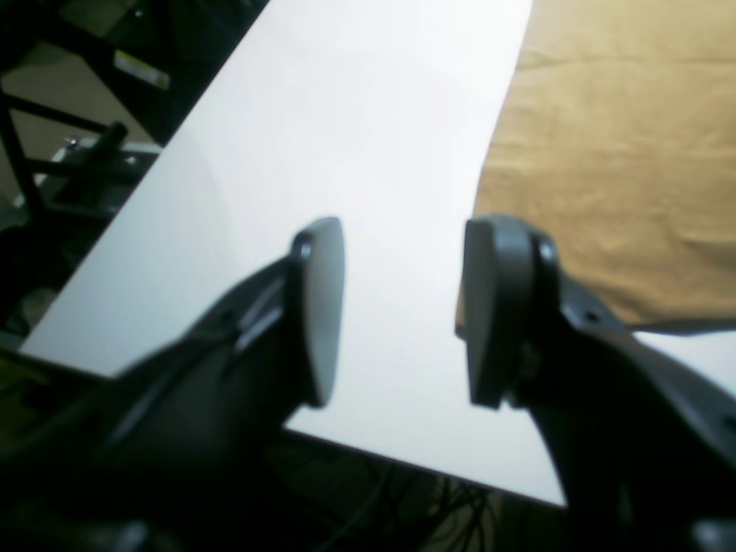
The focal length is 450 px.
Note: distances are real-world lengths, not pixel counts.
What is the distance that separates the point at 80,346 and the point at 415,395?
0.21 m

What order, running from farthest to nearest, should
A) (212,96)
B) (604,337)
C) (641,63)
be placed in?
(212,96) > (641,63) > (604,337)

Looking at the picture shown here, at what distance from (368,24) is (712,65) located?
0.877 ft

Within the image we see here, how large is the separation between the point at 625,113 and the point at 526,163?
0.227 feet

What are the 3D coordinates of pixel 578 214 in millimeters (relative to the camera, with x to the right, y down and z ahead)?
(113, -33, 231)

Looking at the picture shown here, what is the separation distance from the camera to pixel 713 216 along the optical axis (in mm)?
207

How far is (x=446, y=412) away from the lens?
201mm

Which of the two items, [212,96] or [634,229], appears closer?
[634,229]

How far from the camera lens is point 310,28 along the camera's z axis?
1.379 ft

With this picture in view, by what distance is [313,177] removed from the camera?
31.1 cm

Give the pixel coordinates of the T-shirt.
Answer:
[701,144]

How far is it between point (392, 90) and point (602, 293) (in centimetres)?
21.7

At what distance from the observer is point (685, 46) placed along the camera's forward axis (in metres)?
0.27

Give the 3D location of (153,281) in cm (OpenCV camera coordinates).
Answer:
(-13.6, 0.4, 30.2)

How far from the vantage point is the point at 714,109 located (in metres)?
0.24

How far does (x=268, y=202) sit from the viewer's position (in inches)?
12.22

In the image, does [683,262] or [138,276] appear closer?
[683,262]

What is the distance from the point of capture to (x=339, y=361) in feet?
0.76
